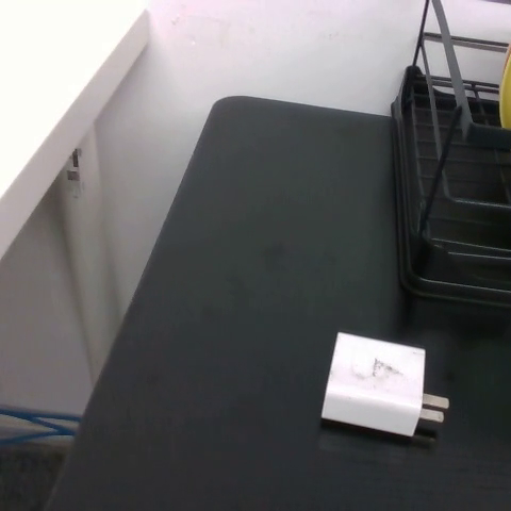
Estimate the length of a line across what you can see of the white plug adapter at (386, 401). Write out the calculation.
Real size ≈ 5.2 cm
Opposite edges: (380, 432), (398, 344)
Apparent size = sqrt((398 - 380)^2 + (432 - 344)^2) = 90 px
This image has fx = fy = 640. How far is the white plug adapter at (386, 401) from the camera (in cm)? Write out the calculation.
Depth = focal length * real size / apparent size = 640 * 5.2 / 90 = 37.0 cm
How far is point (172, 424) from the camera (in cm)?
35.2
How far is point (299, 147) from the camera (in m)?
0.610
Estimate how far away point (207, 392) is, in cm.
37.1
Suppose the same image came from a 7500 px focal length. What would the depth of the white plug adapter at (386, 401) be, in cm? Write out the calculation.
Depth = focal length * real size / apparent size = 7500 * 5.2 / 90 = 433.3 cm
